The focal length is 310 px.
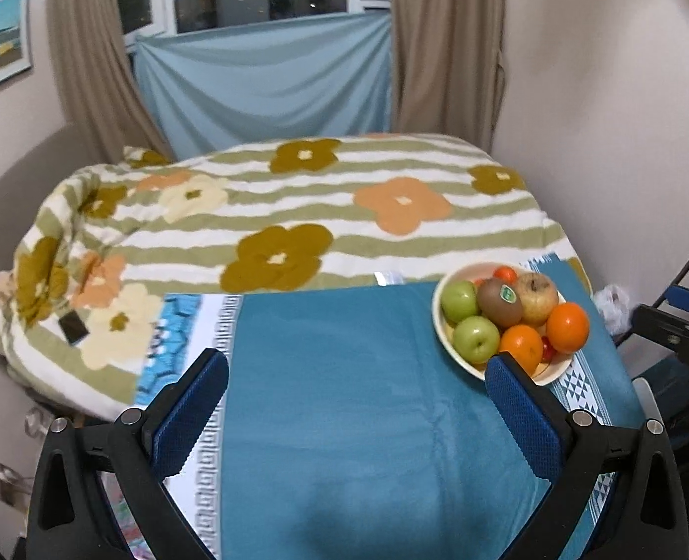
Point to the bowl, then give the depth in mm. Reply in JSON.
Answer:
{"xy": [445, 337], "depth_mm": 322}

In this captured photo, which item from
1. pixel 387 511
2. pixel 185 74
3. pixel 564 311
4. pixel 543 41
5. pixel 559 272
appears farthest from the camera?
pixel 185 74

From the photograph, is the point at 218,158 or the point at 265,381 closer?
the point at 265,381

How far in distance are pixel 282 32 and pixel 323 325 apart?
140.6 cm

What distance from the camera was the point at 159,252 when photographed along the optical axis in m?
0.790

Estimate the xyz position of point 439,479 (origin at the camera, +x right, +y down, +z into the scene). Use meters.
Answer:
(0.090, 0.199, 0.244)

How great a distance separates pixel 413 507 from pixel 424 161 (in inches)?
41.92

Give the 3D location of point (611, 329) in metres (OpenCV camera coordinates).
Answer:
(0.797, 0.165, 0.645)

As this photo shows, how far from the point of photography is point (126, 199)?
91.7cm

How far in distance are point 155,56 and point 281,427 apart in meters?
1.675

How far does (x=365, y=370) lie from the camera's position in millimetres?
338

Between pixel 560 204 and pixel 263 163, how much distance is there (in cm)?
116.4

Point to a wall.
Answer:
[608,110]

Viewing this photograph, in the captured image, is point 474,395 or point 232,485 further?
point 474,395

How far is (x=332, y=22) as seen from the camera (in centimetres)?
104.4

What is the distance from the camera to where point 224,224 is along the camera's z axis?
0.854 meters

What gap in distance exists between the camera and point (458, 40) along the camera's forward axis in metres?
1.022

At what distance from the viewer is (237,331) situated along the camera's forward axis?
38.0 cm

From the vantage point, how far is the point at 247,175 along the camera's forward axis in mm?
1040
